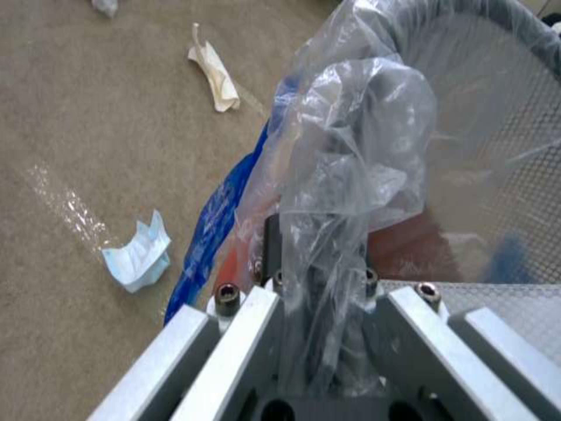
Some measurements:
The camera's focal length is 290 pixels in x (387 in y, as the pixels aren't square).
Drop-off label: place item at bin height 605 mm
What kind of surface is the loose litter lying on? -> A brownish, carpet-like floor
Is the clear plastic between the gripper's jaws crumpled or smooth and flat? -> It is crumpled.
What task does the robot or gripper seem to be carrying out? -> It seems to be picking up litter and putting it in a mesh bin.
Report the depth difference of the point at column 34, row 49 with respect to the blue-white mask at column 137, row 256. Use inches. -> Depth difference is 6.7 inches.
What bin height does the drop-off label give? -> 605 mm
